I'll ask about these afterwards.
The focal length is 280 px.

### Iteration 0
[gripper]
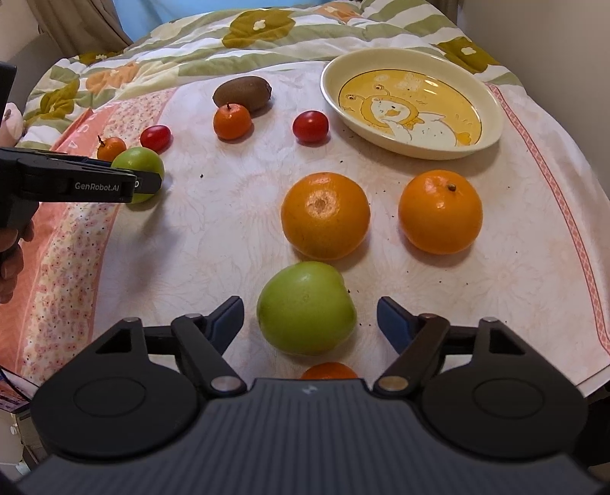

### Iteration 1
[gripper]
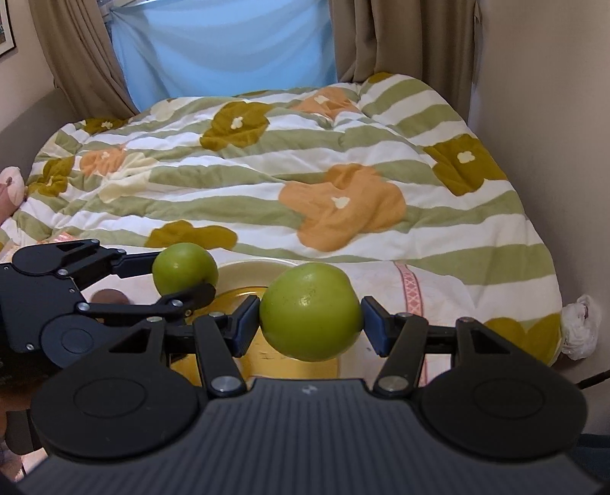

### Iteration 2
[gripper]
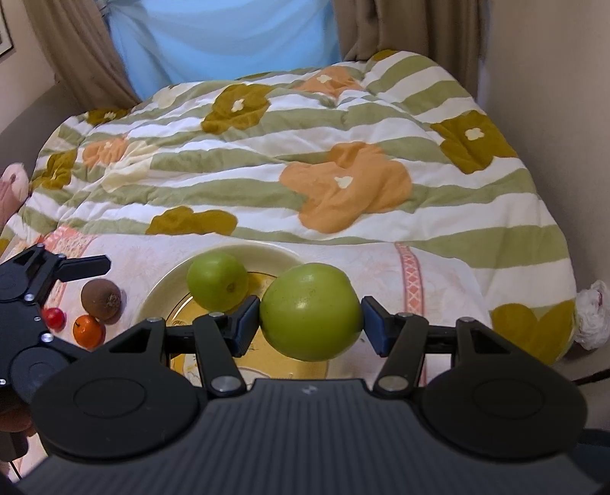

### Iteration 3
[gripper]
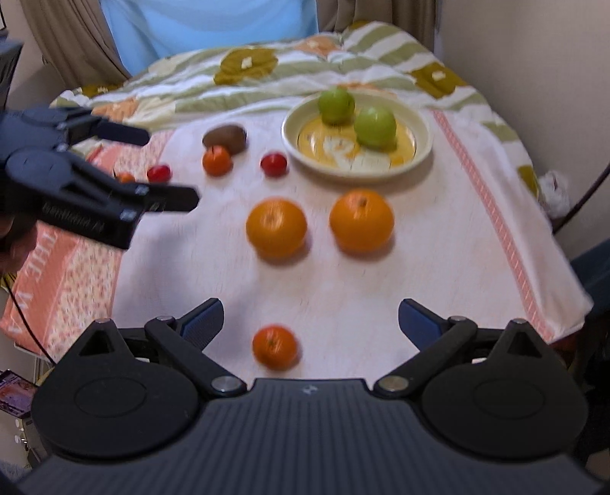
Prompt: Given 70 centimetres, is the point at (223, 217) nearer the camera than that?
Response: Yes

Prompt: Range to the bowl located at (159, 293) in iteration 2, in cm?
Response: 24.6 centimetres

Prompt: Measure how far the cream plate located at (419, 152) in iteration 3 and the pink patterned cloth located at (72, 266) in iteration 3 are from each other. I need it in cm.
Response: 49.4 centimetres

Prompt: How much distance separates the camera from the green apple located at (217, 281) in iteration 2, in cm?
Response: 22.2 centimetres

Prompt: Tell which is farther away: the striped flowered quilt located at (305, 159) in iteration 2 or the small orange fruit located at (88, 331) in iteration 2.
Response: The striped flowered quilt

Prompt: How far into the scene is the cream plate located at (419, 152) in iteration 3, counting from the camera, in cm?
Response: 33.8 centimetres

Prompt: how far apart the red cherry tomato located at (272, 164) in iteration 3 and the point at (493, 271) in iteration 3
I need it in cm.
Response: 28.3 centimetres

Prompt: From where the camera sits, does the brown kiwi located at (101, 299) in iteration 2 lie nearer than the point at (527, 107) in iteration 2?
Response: Yes

